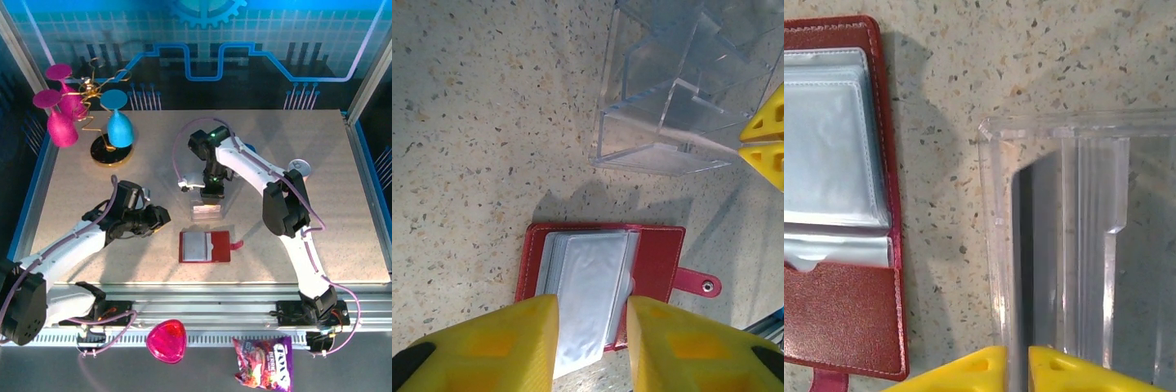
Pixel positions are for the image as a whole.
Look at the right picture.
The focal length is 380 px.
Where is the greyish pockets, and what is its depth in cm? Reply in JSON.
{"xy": [793, 143], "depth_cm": 15.0}
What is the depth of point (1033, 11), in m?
0.128
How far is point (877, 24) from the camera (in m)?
0.139
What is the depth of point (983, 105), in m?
0.142
